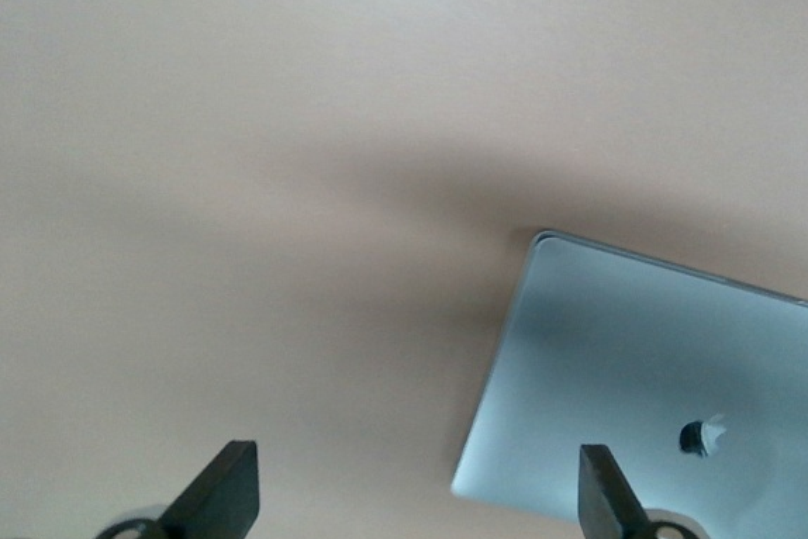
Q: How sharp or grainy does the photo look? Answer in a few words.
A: Slightly soft and grainy.
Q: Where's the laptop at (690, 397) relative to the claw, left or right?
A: right
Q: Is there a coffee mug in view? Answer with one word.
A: No
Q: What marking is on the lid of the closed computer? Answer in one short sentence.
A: It has an apple-shaped logo with a bite taken out of it.
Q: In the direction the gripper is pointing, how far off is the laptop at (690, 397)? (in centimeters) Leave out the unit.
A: 20.2
